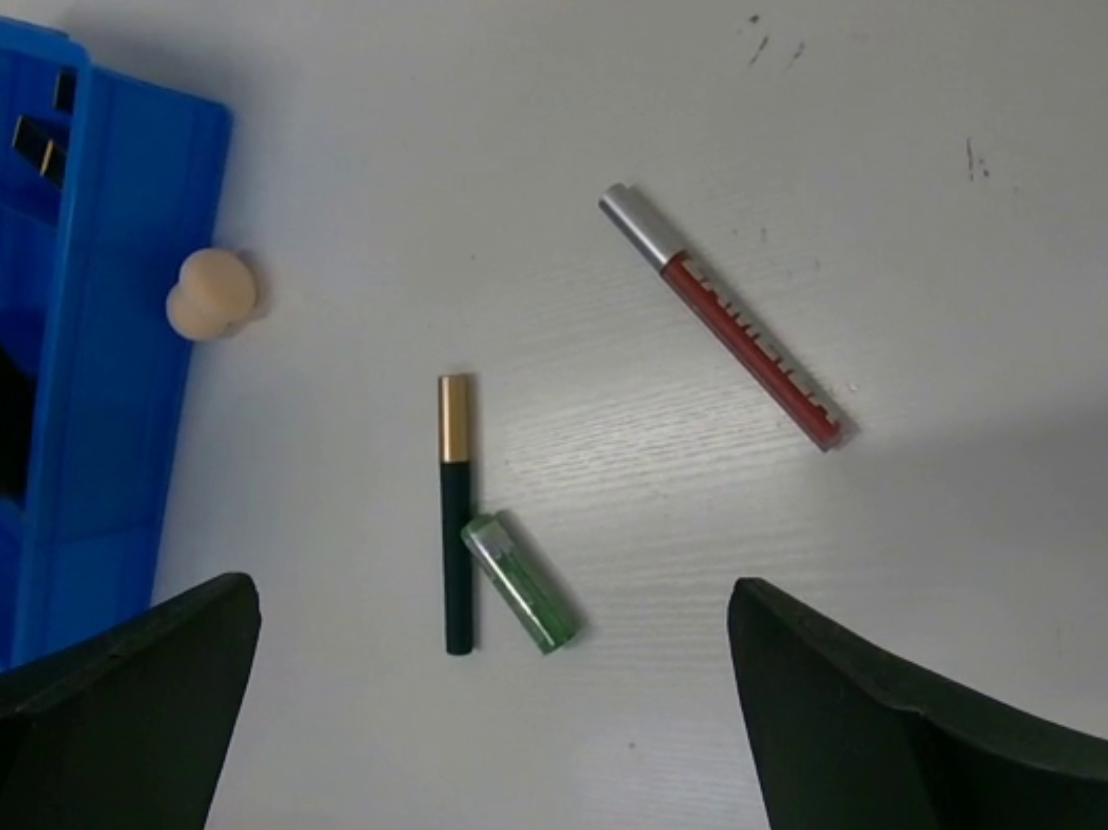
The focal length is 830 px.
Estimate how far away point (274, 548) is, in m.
0.458
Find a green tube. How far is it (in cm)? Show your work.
Position in the image: (515, 576)
Edge pixels: (475, 518), (567, 644)
Apparent size = sqrt((567 - 475)^2 + (644 - 518)^2) = 156 px
Physical size ≈ 6.8 cm
Distance from the camera = focal length * physical size / apparent size = 830 * 6.8 / 156 = 36.2 cm
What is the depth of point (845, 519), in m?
0.303
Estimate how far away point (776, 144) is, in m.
0.300
